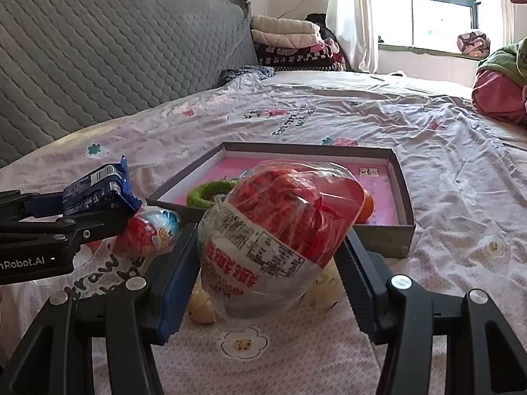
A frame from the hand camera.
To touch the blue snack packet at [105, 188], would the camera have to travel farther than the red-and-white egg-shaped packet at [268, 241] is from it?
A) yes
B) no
A
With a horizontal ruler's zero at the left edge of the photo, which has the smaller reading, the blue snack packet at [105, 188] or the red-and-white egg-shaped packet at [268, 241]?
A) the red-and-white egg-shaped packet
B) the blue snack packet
B
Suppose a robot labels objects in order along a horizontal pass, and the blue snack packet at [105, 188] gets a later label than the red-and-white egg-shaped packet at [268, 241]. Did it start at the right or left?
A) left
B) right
B
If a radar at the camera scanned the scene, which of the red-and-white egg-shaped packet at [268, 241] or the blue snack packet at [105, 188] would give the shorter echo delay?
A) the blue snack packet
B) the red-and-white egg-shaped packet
B
